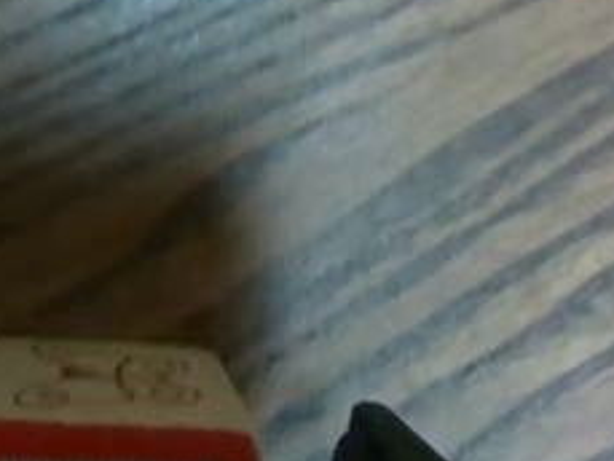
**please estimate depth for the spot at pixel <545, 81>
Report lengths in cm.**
12.1

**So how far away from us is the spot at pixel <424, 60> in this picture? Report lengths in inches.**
4.6

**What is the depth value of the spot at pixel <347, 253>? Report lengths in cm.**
11.7

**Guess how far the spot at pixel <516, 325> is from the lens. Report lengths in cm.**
12.3

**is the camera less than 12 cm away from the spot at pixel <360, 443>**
Yes.

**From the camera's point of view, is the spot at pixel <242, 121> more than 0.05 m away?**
Yes.

